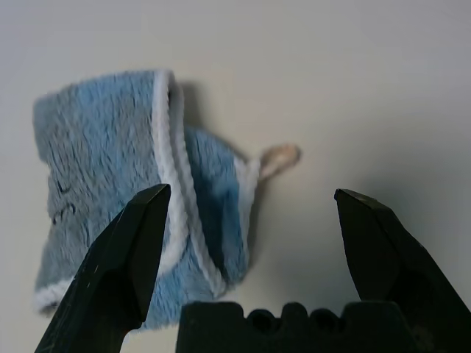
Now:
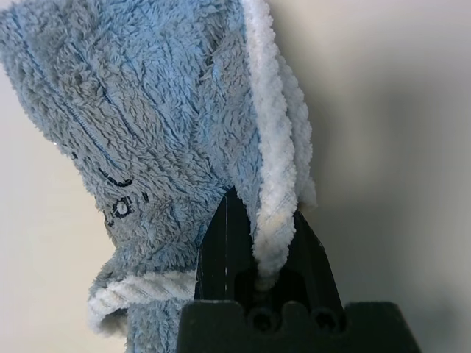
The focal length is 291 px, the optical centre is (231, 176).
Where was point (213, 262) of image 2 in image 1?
on the gripper
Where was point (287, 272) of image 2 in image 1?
on the gripper
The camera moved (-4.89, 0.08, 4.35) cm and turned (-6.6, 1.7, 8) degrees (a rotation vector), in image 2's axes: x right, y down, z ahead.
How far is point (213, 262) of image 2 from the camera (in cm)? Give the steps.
Match in image 1: it moves with the camera, so can't triangulate
Depth ~ 7.9 cm
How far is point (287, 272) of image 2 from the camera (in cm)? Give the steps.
Match in image 1: it moves with the camera, so can't triangulate
Depth ~ 7.9 cm
